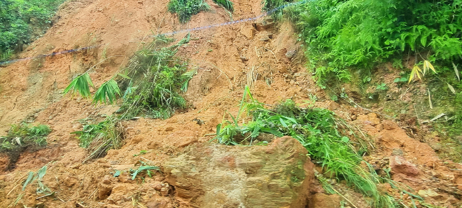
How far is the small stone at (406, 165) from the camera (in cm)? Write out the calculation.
Edge pixels: (390, 155), (418, 174)
Actual size ≈ 31.3 cm
Size in pixels = √((418 - 390)² + (174 - 155)²) = 34 px
Focal length ≈ 270 px
Depth = focal length × actual size / size in pixels = 270 × 31.3 / 34 = 248.6 cm
